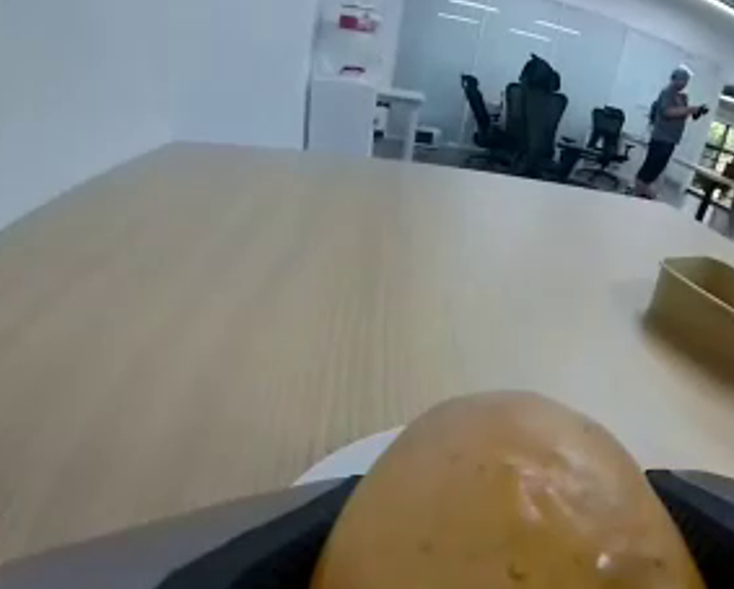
The plate at (343, 457) has a depth from the camera of 0.156 meters.
The depth of the spot at pixel (481, 252) is 0.359 meters.
The spot at pixel (449, 346) appears at a camera distance of 0.234 meters.
The estimated distance from the spot at pixel (481, 252) to the plate at (343, 457) is 0.257 meters.
From the viewpoint of this photo, the spot at pixel (556, 367) is 0.215 meters away.
Checking the spot at pixel (190, 411) against the spot at pixel (338, 221), the one with less depth is the spot at pixel (190, 411).
The spot at pixel (636, 304) is at a depth of 0.283 meters.
